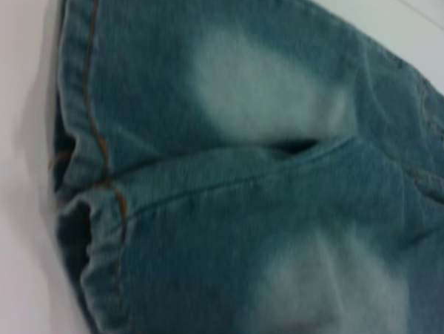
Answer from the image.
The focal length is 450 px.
Input: Range to the hems seen at (98, 209)? (Unit: centimeters)
Output: 17 centimetres or so.
Input: depth check: the surface at (312, 11) vs the surface at (61, 226), which is farther
Output: It's the surface at (312, 11).
Input: Does the surface at (326, 308) lie farther from the camera than the surface at (377, 9)?
Output: No.
Input: If you measured straight from the surface at (377, 9) to the hems seen at (98, 209) with a ruler, what would you get? (Unit: centimeters)
Output: ~45 centimetres
Input: Is the distance from the camera to the surface at (64, 92) greater than the distance to the surface at (359, 76)?
Output: No.
Input: How far back from the lens is the surface at (271, 55)? (Unit: centimeters)
Output: About 33 centimetres.
